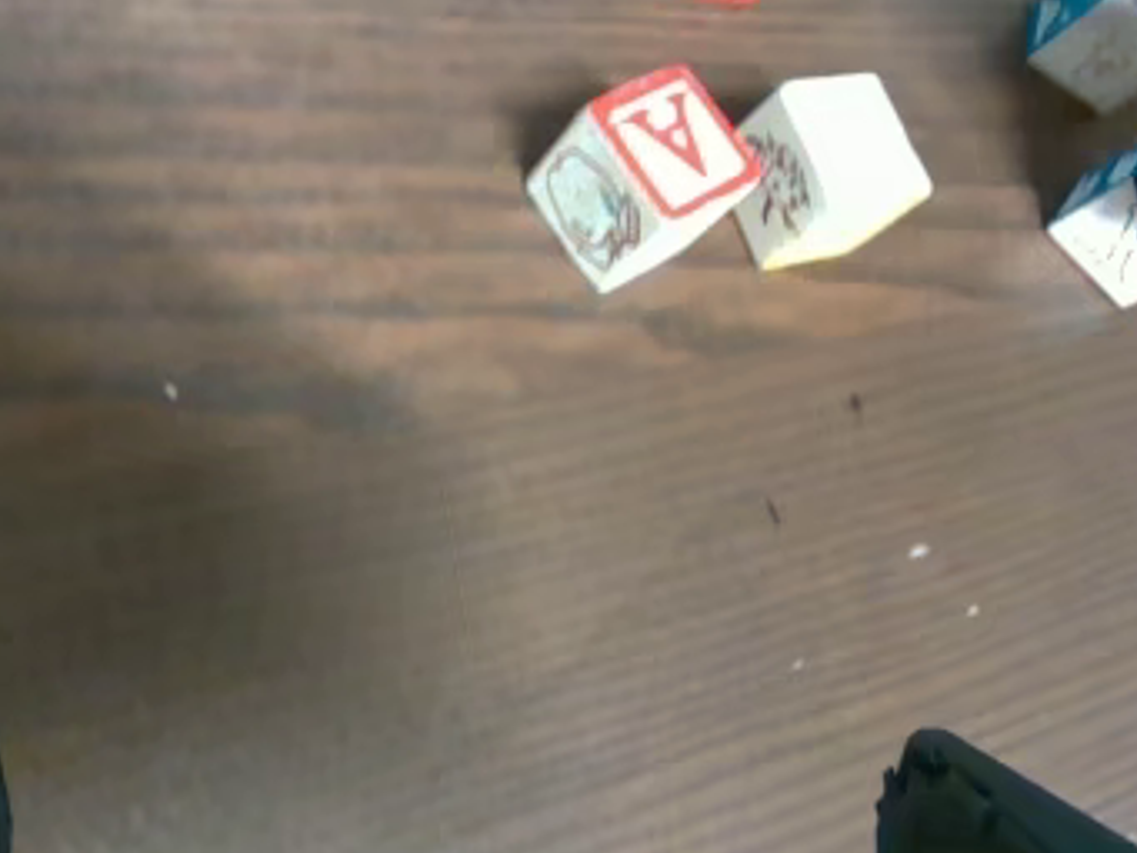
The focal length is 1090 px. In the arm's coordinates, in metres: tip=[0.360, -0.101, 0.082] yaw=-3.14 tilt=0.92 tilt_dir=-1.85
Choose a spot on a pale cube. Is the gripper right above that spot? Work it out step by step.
Pale cube: pixel (1131, 254)
Going straight down, the gripper lands at: (242, 829)
Error right in the image ≈ 0.223 m
Error up in the image ≈ 0.149 m
Image right, in the arm's axes = (cos(yaw), sin(yaw)) = (cos(-3.14), sin(-3.14)) = (-1.000, -0.002)
Image up, in the arm's axes = (-sin(yaw), cos(yaw)) = (0.002, -1.000)
Move = error right × image right + error up × image up = 0.223 × (-1.000, -0.002) + 0.149 × (0.002, -1.000) = (-0.223, -0.149) m
New position = tip + move = (0.360, -0.101) + (-0.223, -0.149) = (0.137, -0.250) m
Length of the move = √((-0.223)² + (-0.149)²) = 0.268 m
Lined up (within 0.02 m)? 0.268 ≥ 0.02, so no
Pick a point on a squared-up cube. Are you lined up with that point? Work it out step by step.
Squared-up cube: pixel (645, 174)
Going straight down, the gripper lands at: (242, 829)
Error right in the image ≈ 0.061 m
Error up in the image ≈ 0.118 m
Image right, in the arm's axes = (cos(yaw), sin(yaw)) = (cos(-3.14), sin(-3.14)) = (-1.000, -0.002)
Image up, in the arm's axes = (-sin(yaw), cos(yaw)) = (0.002, -1.000)
Move = error right × image right + error up × image up = 0.061 × (-1.000, -0.002) + 0.118 × (0.002, -1.000) = (-0.061, -0.118) m
New position = tip + move = (0.360, -0.101) + (-0.061, -0.118) = (0.299, -0.219) m
Length of the move = √((-0.061)² + (-0.118)²) = 0.133 m
Lined up (within 0.02 m)? 0.133 ≥ 0.02, so no
